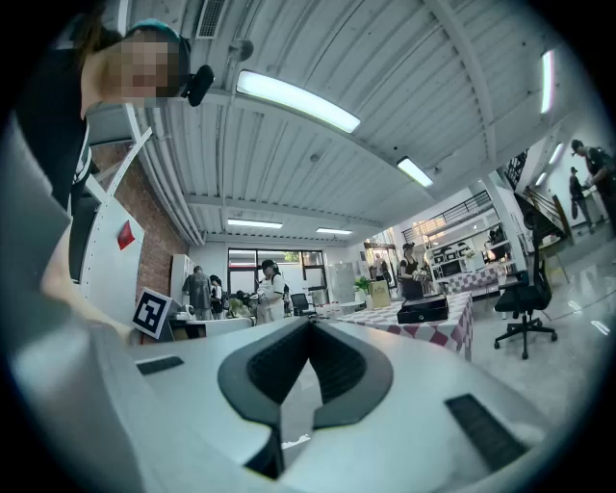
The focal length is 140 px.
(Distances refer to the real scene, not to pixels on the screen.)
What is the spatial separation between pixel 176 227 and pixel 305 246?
151.89 inches

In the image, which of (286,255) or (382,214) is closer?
(382,214)

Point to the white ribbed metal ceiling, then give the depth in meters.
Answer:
(319, 183), 2.697 meters

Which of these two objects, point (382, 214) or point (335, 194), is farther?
point (382, 214)

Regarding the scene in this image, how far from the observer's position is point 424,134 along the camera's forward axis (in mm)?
1618

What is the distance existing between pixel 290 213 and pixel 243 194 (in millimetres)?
1099

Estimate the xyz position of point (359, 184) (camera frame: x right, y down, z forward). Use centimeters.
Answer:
(107.5, -121.3, 282.7)

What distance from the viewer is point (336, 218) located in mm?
3924

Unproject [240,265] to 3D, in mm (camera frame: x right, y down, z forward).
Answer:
(-2227, 752, 4485)

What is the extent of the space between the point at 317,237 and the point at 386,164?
3596 mm

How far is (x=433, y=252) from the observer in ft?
10.167

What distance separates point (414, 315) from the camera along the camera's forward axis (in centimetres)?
55.3

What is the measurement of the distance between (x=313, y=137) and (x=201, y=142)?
1535mm

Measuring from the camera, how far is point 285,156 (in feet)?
6.570

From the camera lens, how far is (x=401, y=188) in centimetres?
297.4

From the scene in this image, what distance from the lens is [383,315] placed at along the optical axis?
84.6 centimetres

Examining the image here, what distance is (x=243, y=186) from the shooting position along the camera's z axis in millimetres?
2473

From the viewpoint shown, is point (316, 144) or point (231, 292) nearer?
point (316, 144)
